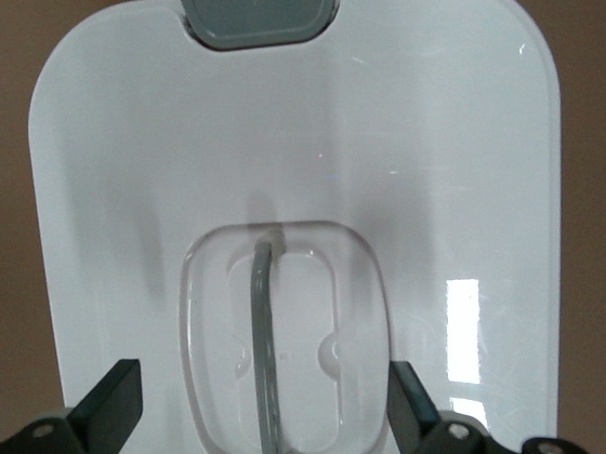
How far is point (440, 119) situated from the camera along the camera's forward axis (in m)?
0.17

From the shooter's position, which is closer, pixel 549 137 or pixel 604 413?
pixel 549 137

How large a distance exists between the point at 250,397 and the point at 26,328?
11.19 inches

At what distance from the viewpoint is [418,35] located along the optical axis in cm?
16.3

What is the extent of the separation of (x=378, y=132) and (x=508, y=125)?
0.05m

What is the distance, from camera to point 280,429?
20.5 cm

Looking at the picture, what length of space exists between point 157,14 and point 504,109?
146 millimetres

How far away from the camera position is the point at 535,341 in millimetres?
181

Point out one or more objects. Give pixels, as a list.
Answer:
- upright clear-grey handle (263, 339)

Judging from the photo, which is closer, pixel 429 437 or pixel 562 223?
pixel 429 437

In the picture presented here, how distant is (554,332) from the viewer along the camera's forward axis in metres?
0.18

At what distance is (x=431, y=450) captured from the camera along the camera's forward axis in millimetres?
98

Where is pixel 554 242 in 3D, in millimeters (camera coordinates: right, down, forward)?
(104, 6, 175)

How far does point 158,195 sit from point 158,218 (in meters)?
0.01

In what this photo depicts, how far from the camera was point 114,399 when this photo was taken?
0.13 m

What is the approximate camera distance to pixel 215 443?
218 mm

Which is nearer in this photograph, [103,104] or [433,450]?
[433,450]

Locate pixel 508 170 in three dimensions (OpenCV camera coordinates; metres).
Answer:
(0.082, -0.023, 0.169)
